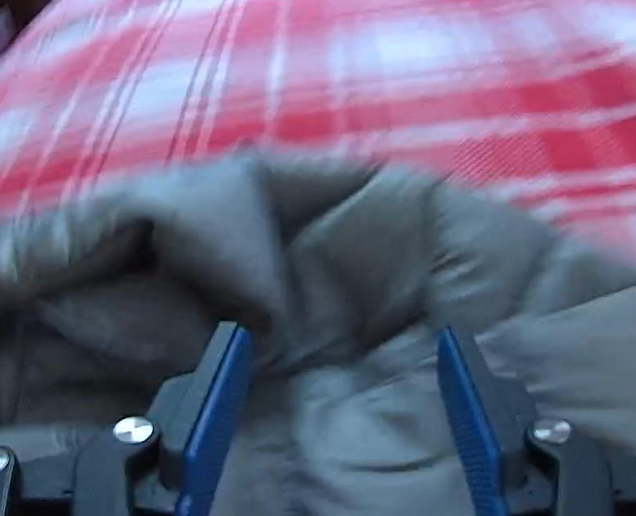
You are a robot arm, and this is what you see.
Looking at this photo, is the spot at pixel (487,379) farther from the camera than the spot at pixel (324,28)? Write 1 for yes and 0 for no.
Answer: 0
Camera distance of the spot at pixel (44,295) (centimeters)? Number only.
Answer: 17.0
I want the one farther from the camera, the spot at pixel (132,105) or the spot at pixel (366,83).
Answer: spot at pixel (132,105)
